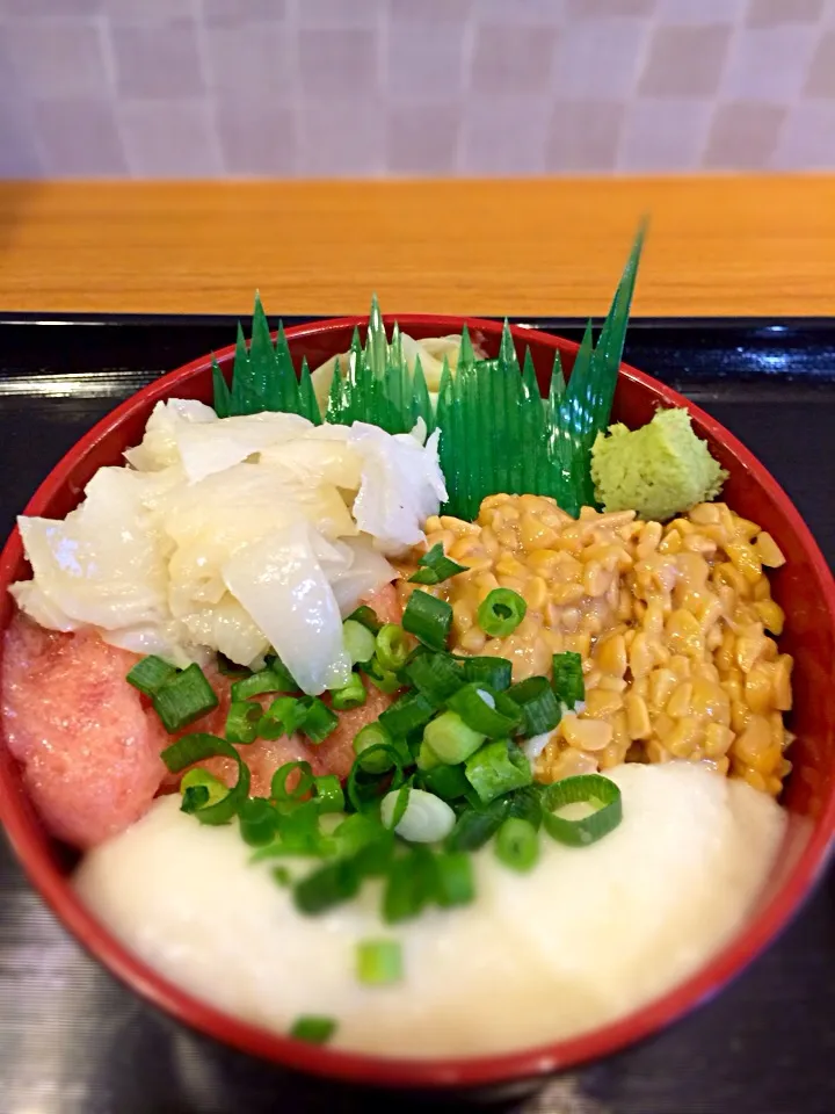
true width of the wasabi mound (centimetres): 2.4
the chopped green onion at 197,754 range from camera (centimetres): 21.7
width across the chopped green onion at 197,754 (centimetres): 1.1
